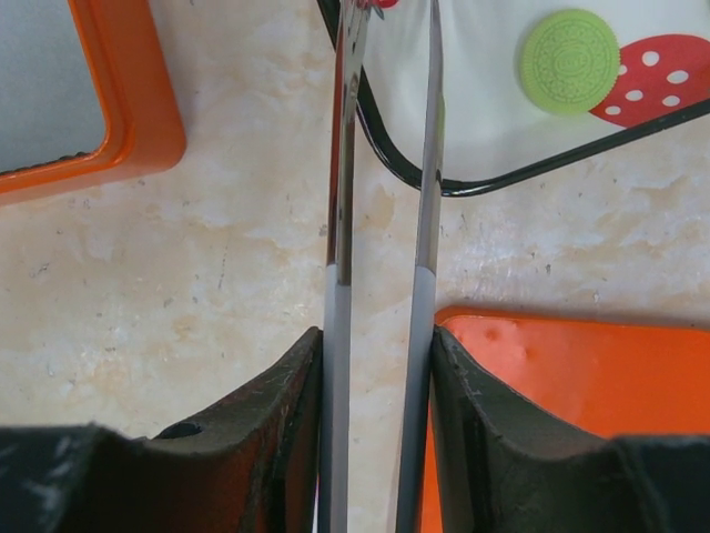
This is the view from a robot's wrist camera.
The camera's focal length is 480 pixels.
Query: Find the depth of the orange lid at (677, 400).
Result: The distance between the lens and the orange lid at (677, 400) is 9.4 in.
Query: If I'm looking through this camera, how far away is the point at (677, 148)?
Result: Relative to the camera, the point at (677, 148) sits at a depth of 8.6 in.
Query: Camera-to-point at (682, 391) range?
Result: The range from the camera to the point at (682, 391) is 9.4 in.
Query: Estimate depth: the point at (688, 311).
Result: From where the picture was taken, the point at (688, 311) is about 9.1 in away.
Query: distance from camera to the point at (617, 154)?
Result: The point at (617, 154) appears at a camera distance of 8.7 in.
Query: Depth estimate for the point at (534, 114), please.
Result: Measured from the camera, the point at (534, 114) is 8.5 in away.
Query: Say the depth of the point at (77, 162).
Result: Relative to the camera, the point at (77, 162) sits at a depth of 7.0 in.
